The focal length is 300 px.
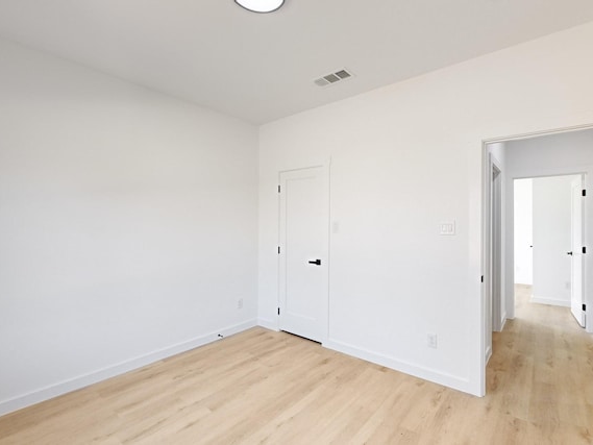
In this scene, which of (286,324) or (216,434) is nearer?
(216,434)

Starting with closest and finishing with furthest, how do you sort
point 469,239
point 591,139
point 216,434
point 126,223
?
point 216,434, point 469,239, point 126,223, point 591,139

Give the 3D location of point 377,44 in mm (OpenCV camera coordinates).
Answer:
(629, -1372, 2297)

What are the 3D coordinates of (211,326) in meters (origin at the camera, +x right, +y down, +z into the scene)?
(-1.03, 1.27, 3.73)

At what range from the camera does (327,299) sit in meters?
3.50

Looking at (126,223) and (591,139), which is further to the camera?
(591,139)

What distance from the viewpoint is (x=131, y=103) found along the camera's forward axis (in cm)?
307

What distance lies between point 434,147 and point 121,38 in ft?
8.82

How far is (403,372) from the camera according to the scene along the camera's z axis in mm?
2841

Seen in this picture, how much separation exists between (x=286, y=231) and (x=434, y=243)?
6.30ft

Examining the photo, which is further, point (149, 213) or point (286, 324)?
point (286, 324)

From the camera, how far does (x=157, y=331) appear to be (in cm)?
326

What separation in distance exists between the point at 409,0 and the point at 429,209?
1.62m

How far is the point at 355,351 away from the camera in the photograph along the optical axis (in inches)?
127

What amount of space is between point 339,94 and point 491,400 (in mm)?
3140

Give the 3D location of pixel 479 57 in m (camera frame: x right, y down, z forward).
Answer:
(1.51, -1.36, 2.42)

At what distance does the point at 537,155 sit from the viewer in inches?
161

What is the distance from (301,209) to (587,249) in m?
3.83

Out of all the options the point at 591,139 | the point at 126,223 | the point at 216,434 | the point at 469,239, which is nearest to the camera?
the point at 216,434

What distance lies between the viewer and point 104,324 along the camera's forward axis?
113 inches

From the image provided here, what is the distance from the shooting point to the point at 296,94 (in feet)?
10.6

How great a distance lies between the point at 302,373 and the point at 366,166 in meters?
2.18

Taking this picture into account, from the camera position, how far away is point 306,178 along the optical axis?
3767 mm
